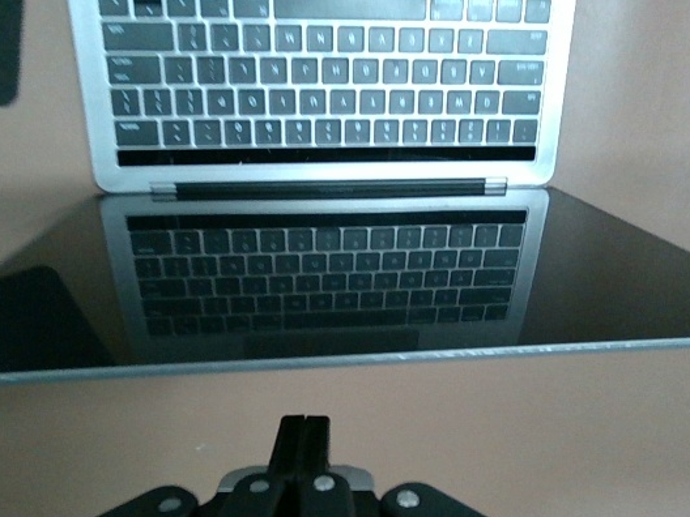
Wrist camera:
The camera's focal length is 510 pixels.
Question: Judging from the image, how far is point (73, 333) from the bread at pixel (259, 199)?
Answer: bread not found

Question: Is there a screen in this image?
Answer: yes

